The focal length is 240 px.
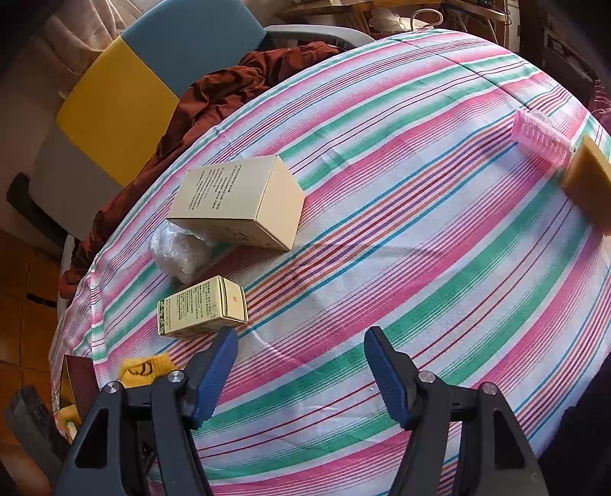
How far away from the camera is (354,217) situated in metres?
0.161

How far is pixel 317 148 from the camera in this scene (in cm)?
19.4

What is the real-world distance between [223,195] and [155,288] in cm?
14.6

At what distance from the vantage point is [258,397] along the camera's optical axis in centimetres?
14.4

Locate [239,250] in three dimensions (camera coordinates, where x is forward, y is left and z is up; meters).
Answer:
(0.190, 0.050, 0.013)

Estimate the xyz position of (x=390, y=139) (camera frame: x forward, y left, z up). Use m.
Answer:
(0.169, -0.077, 0.110)

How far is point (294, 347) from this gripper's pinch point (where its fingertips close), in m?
0.025

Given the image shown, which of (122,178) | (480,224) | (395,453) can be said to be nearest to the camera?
(395,453)

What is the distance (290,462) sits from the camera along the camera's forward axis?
0.118m

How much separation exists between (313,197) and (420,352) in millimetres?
135

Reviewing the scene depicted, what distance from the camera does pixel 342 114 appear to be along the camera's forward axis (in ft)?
0.651

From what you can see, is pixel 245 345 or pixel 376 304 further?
pixel 245 345

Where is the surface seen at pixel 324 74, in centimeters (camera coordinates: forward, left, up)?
(23.6, -3.3, 25.9)

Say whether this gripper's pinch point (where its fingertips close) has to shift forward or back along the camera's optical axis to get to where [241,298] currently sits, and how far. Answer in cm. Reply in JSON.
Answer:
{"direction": "forward", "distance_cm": 3.9}

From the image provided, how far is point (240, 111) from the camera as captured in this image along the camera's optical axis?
0.885 feet

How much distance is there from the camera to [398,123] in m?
0.171

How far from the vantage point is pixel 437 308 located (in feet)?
0.398

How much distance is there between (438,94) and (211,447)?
0.397m

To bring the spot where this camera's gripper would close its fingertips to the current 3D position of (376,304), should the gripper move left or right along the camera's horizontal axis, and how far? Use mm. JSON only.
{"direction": "right", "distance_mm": 46}

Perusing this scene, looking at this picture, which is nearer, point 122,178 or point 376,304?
point 376,304

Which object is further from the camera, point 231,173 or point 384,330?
point 231,173

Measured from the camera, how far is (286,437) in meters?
0.127

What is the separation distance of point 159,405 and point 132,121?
86.5cm

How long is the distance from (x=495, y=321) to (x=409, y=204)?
9.8cm

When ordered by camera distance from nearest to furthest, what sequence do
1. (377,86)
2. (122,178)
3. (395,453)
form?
(395,453) → (377,86) → (122,178)

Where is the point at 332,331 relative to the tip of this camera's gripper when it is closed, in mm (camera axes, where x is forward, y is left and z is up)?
(13, -19, -4)

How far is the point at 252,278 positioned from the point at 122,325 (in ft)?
0.672
